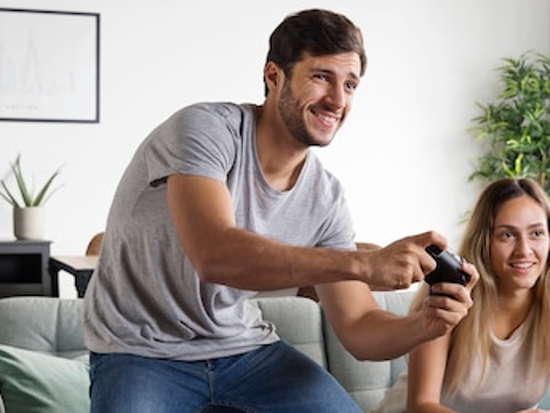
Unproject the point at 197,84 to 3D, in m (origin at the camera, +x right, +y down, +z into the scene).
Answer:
(-0.40, -0.63, 6.18)

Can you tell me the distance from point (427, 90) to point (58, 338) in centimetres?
388

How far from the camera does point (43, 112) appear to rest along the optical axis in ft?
19.6

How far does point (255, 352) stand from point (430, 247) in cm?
54

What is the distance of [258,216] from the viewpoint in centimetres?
240

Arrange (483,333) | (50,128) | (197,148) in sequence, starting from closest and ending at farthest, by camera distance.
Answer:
(197,148), (483,333), (50,128)

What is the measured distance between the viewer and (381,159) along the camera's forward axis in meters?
6.46

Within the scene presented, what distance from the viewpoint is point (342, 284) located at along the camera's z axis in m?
2.52

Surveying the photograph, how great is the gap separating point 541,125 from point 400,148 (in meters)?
0.77

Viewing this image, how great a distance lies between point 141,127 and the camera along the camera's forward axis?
6098mm

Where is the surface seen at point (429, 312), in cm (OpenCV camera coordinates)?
(29, 20, 222)

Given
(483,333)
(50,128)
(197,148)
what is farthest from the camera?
(50,128)

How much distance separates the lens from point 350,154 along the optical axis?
21.0ft

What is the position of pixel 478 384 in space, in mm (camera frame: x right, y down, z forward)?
(463, 405, 2675)

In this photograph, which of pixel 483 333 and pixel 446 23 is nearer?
pixel 483 333

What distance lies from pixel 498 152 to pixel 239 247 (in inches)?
187

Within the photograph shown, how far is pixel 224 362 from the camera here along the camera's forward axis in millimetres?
2418

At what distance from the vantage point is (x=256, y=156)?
94.6 inches

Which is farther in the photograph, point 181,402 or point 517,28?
point 517,28

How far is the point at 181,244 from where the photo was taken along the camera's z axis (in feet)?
7.52

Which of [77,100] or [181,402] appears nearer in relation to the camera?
[181,402]

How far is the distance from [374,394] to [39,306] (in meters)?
0.91

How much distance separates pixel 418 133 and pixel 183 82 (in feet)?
4.37
